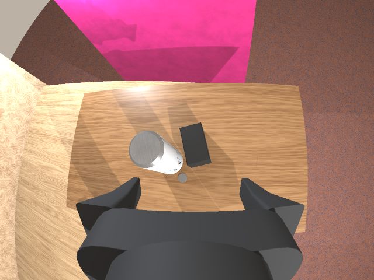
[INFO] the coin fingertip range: 215 mm.
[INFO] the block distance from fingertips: 179 mm.
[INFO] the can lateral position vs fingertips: 47 mm to the left.
